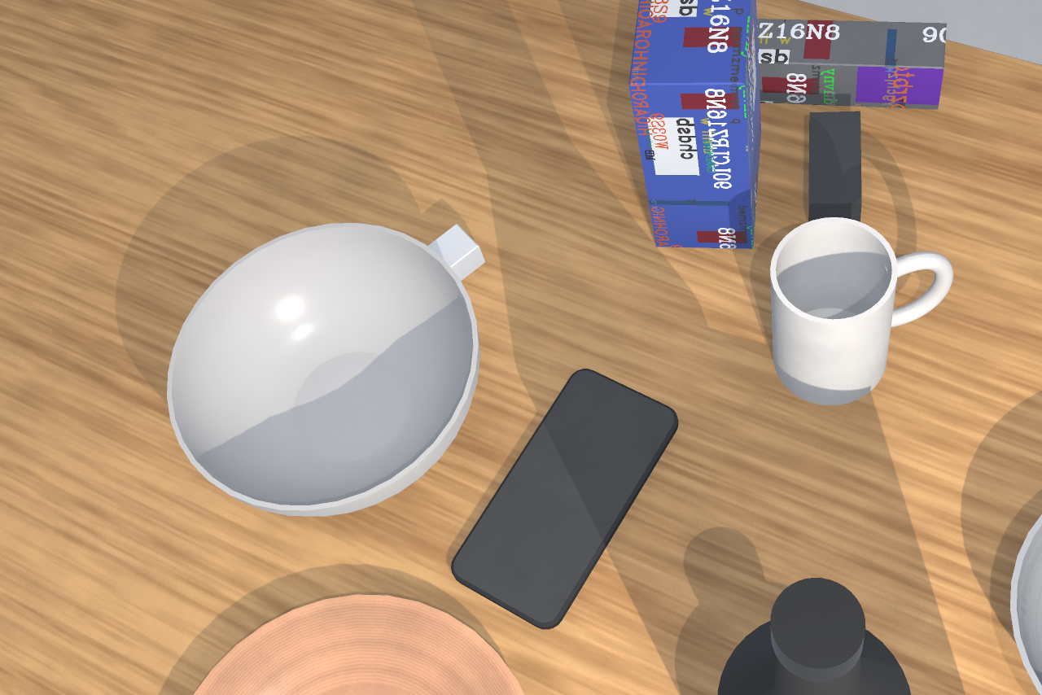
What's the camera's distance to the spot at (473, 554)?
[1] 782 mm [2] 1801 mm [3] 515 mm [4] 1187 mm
1
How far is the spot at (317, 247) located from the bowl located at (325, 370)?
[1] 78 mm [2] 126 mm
1
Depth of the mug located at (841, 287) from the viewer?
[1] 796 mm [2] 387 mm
1
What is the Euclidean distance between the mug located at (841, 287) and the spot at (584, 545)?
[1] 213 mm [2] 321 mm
1
